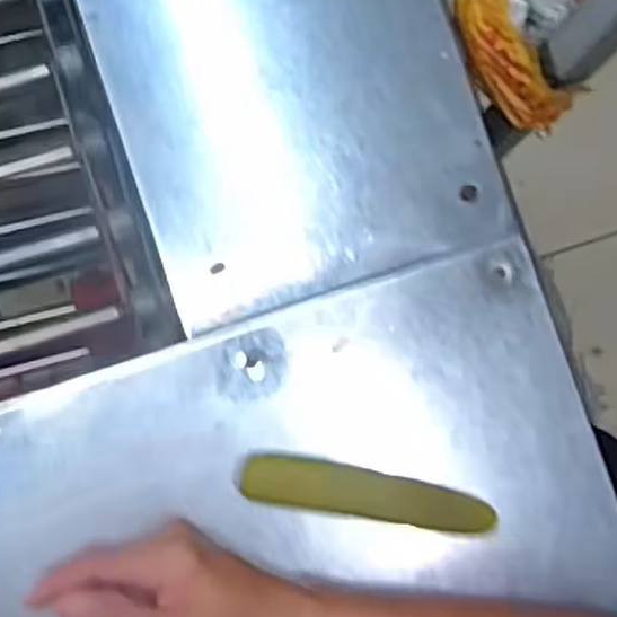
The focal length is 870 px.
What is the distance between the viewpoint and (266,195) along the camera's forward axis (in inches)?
22.32

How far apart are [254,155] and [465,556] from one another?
28.8 cm

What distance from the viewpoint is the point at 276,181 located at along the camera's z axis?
1.871ft

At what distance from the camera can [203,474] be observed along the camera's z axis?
534mm

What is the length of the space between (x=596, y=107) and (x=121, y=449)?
1132mm

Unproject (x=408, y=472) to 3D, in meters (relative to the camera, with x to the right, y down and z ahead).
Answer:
(0.063, 0.103, 0.544)

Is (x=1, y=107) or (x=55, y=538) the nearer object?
(x=55, y=538)

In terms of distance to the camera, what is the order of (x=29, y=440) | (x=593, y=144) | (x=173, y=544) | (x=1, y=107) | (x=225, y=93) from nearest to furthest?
(x=173, y=544), (x=29, y=440), (x=225, y=93), (x=1, y=107), (x=593, y=144)

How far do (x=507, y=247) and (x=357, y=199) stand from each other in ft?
0.332

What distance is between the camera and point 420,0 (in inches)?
23.40

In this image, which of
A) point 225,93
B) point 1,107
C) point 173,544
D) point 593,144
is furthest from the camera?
point 593,144

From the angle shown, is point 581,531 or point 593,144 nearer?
point 581,531

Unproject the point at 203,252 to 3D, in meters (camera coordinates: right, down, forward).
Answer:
(-0.066, -0.035, 0.551)

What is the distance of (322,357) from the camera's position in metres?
0.548

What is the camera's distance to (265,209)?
1.852 ft

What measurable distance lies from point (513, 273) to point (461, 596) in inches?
8.05

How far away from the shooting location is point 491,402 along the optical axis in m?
0.552

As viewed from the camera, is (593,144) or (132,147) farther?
(593,144)

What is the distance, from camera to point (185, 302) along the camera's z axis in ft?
1.796

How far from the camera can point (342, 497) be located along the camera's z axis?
1.769 ft

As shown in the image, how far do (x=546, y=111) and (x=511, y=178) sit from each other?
80.4cm

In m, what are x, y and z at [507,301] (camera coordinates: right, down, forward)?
(0.127, -0.004, 0.564)

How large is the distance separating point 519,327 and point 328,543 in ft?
0.601
